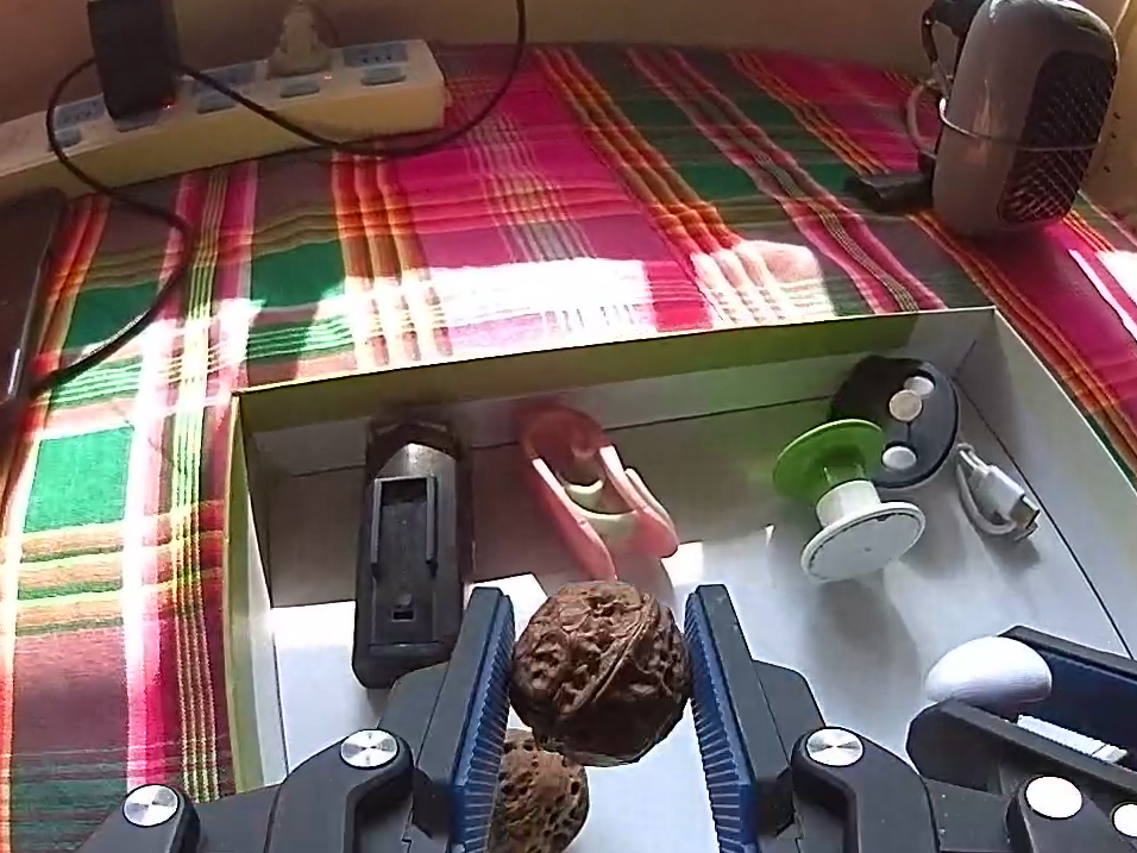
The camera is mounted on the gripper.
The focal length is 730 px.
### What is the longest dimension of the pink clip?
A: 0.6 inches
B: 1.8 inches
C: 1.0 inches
B

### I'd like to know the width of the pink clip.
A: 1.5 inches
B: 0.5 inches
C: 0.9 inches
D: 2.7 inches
C

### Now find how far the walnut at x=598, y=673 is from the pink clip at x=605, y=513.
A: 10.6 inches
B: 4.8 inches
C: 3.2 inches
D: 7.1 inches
C

